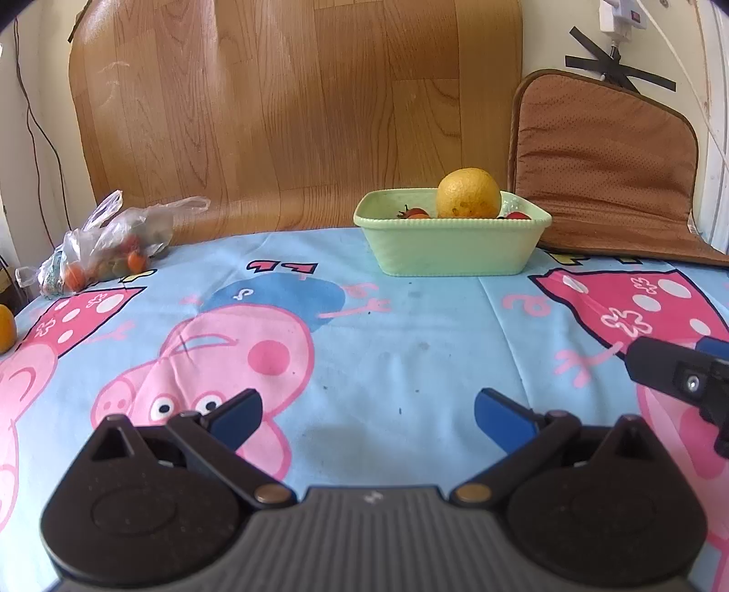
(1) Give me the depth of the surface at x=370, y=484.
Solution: The surface at x=370, y=484 appears at a camera distance of 0.132 metres.
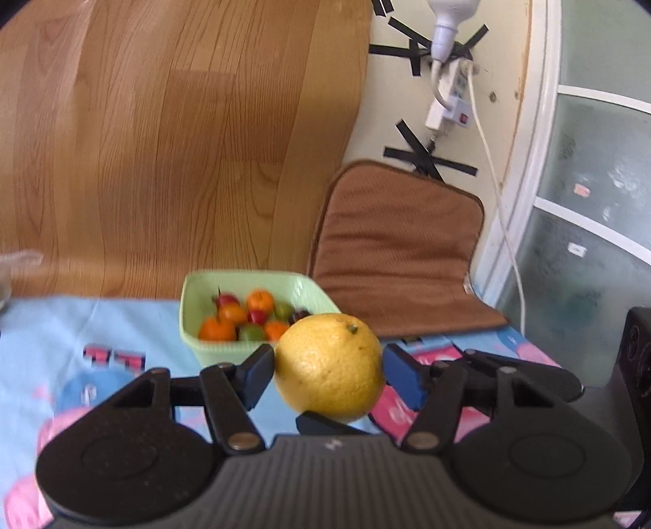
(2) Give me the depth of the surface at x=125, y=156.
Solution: The surface at x=125, y=156 appears at a camera distance of 0.312 metres.
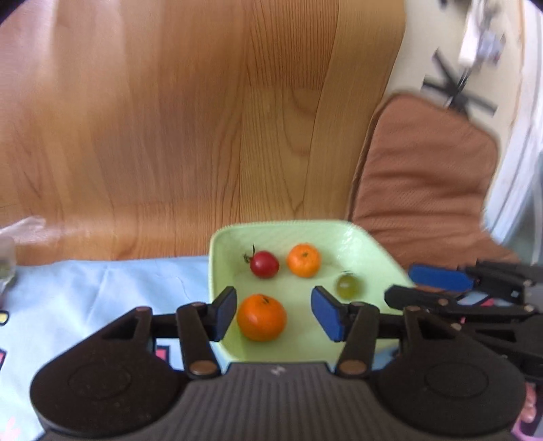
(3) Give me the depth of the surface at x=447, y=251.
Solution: The surface at x=447, y=251 appears at a camera distance of 0.336 metres.
